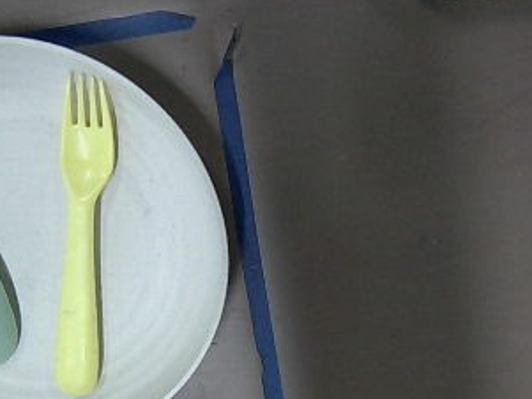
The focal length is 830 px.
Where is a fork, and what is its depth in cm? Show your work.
Location: (89, 126)
Opposite edges: (82, 396), (90, 77)
Span in pixels = sqrt((90 - 82)**2 + (396 - 77)**2) = 319 px
Real span ~ 16.3 cm
Depth = focal length * real span / span in pixels = 830 * 16.3 / 319 = 42.4 cm
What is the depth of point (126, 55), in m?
0.39
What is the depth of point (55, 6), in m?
0.39
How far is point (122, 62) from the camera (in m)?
0.40
